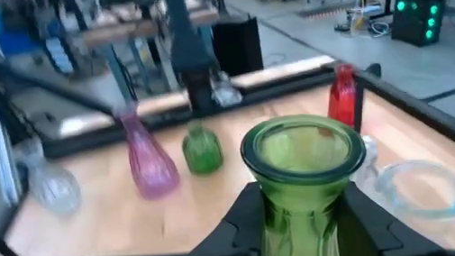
**After a 90-degree counterclockwise rotation of the image, is the pink vase at column 154, row 169 positioned above or below the red vase at column 342, row 91?
A) above B) below**
B)

**If this photo were rotated 90 degrees counterclockwise, would the green vase at column 202, row 148 be below or above the red vase at column 342, row 91?
A) below B) above**
A)

